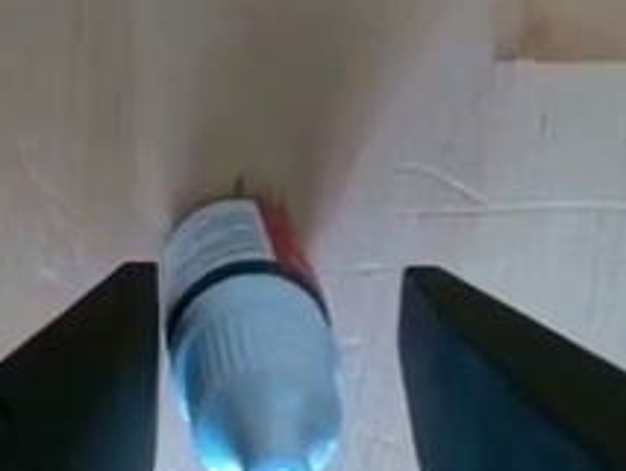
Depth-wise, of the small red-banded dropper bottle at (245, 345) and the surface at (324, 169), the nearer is the small red-banded dropper bottle at (245, 345).
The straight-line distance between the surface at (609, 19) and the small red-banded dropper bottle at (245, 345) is 67 mm.
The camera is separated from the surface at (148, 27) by 118 mm.
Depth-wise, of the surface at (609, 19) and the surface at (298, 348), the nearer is the surface at (298, 348).
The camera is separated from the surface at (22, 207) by 124 mm.
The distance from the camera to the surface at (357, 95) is 125 mm.
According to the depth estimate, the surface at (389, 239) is 133 mm from the camera.
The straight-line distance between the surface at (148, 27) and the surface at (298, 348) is 46 mm.
